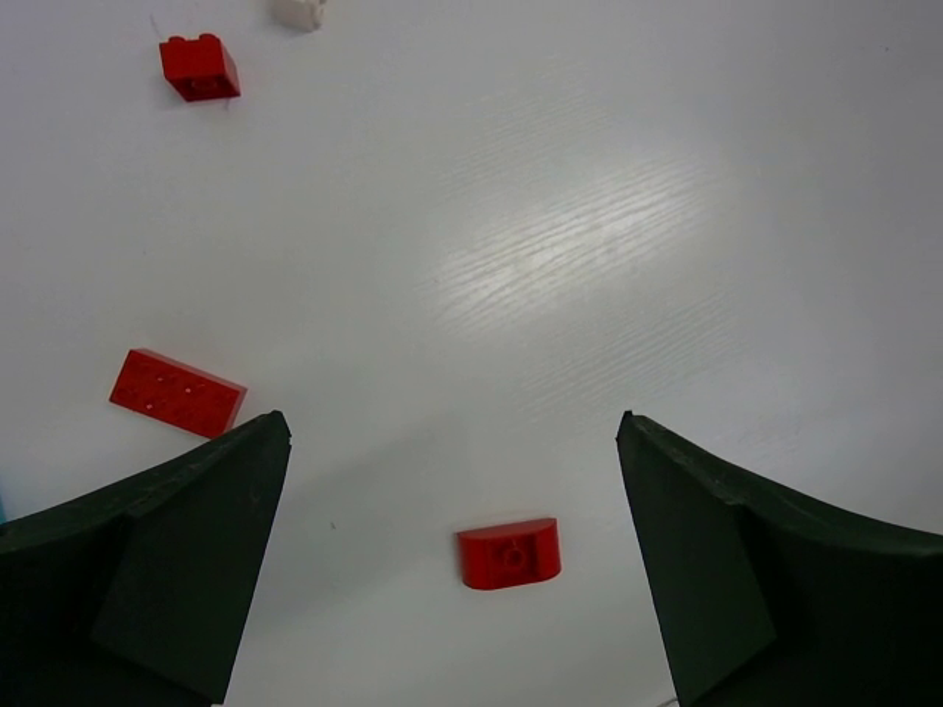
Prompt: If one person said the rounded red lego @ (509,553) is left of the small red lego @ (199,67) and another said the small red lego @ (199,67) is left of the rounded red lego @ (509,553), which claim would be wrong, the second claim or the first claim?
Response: The first claim.

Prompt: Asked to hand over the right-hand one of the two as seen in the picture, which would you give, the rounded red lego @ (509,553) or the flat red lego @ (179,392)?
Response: The rounded red lego.

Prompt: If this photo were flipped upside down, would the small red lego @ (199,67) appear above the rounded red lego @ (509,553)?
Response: No.

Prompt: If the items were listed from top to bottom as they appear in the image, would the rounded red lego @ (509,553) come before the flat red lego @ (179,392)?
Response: No.

